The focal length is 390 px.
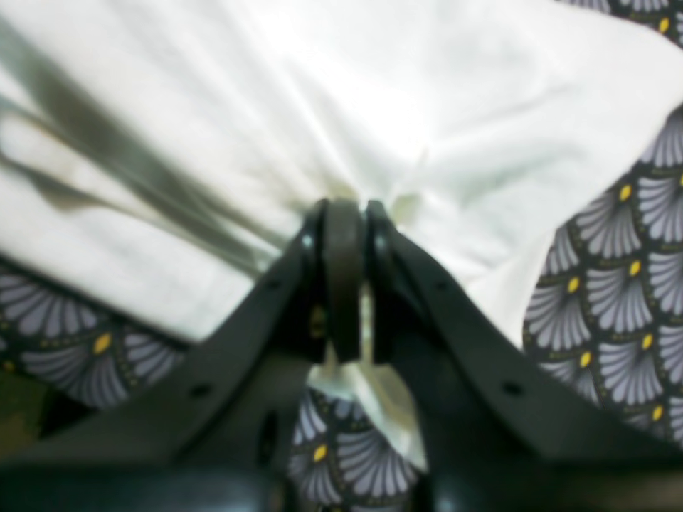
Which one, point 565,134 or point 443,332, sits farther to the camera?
point 565,134

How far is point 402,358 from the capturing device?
91mm

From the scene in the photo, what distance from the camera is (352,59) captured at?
11.4 cm

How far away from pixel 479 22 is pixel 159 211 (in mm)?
110

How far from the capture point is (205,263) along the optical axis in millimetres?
121

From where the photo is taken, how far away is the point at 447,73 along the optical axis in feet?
0.386

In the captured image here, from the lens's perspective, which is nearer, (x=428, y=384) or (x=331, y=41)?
(x=428, y=384)

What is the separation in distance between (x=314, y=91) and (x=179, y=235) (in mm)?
58

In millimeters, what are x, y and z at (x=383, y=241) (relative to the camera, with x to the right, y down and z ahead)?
(10, -4, 96)

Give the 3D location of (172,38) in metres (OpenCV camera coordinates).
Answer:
(-0.044, -0.056, 0.103)

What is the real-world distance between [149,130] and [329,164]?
4.7 cm

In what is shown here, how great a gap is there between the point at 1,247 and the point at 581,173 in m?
0.171

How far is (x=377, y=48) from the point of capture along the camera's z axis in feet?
0.377

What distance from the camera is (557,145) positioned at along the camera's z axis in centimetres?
11.5

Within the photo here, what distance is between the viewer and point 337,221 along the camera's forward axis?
9.6cm

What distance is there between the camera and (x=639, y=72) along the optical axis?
118 millimetres

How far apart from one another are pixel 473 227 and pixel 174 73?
3.69 inches

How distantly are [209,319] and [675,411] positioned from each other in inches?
7.08

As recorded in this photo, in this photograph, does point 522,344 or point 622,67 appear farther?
point 522,344

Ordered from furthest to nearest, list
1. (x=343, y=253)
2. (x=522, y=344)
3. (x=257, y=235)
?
(x=522, y=344), (x=257, y=235), (x=343, y=253)

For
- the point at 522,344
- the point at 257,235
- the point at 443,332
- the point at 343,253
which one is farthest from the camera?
the point at 522,344

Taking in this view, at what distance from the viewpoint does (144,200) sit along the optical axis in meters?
0.118

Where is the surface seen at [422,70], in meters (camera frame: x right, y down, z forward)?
(0.025, -0.057, 0.117)
